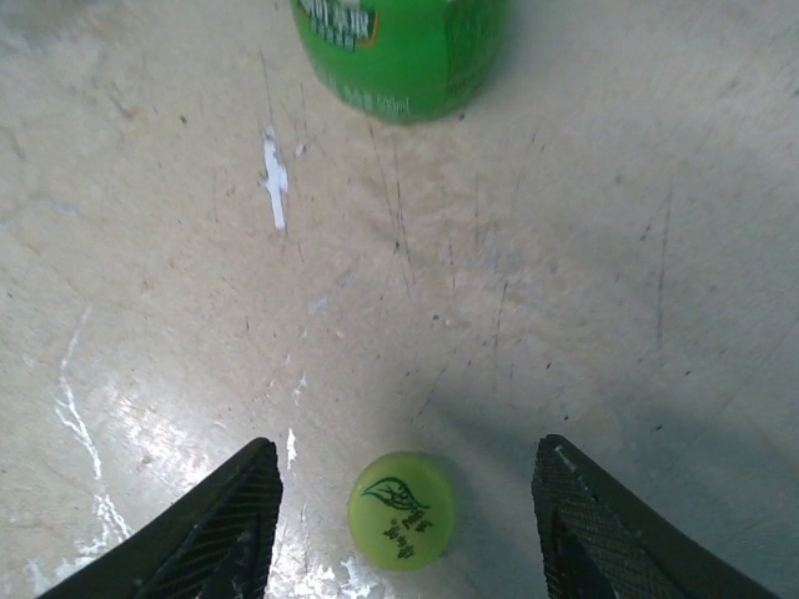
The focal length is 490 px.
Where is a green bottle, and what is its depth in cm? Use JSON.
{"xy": [406, 61], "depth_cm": 13.5}
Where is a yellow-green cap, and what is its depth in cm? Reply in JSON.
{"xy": [401, 518], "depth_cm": 13.1}
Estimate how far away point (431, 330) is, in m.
0.153
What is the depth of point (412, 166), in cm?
16.5
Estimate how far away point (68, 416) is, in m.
0.154
